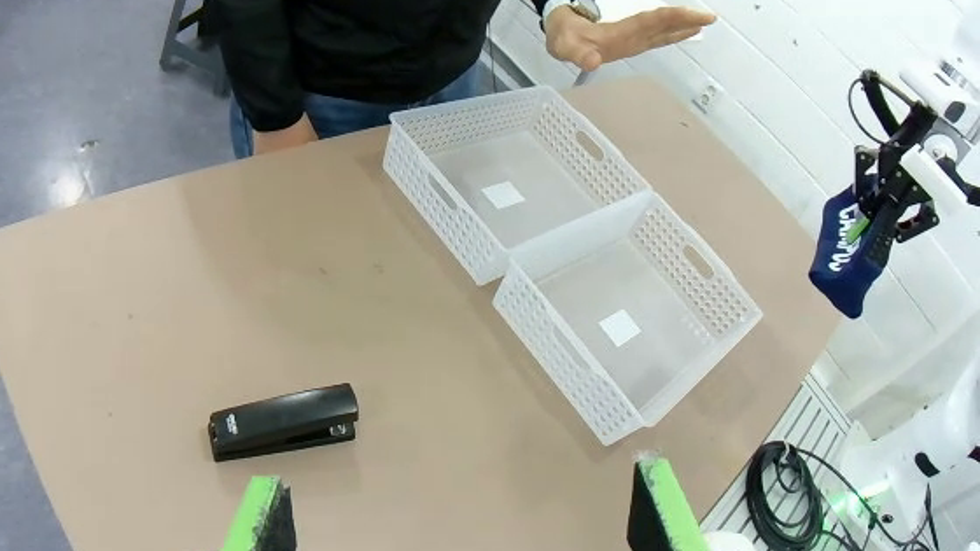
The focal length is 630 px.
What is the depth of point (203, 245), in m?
0.578
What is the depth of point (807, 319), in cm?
89.0
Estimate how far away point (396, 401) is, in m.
0.558
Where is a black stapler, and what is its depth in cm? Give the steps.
Position in the image: (312, 417)
Endpoints: (211, 437), (357, 410)
Size in the image = sqrt((357 - 211)**2 + (437 - 410)**2) = 148 px
Actual size ~ 11.4 cm
Depth = focal length * actual size / size in the image = 630 * 11.4 / 148 = 48.5 cm
